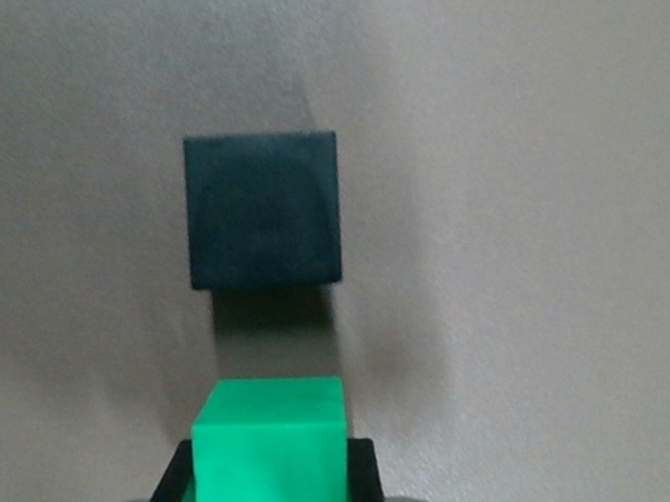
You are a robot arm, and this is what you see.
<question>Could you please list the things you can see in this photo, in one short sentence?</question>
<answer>A dark cube and a green cube held between black gripper fingers are in view over a plain greyish surface.</answer>
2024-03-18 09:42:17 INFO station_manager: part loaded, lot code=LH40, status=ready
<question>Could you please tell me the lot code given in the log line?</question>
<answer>The lot code is LH40.</answer>
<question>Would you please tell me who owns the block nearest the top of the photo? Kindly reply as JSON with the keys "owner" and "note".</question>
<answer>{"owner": null, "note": "The photo doesn't show who owns the block, so I can't tell."}</answer>
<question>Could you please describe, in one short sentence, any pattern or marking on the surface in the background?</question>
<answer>The surface is plain, with no bold pattern, only some soft shadows across it.</answer>
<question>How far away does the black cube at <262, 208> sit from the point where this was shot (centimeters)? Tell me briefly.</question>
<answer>The camera sees the black cube at <262, 208> at a depth of 13.5 cm.</answer>
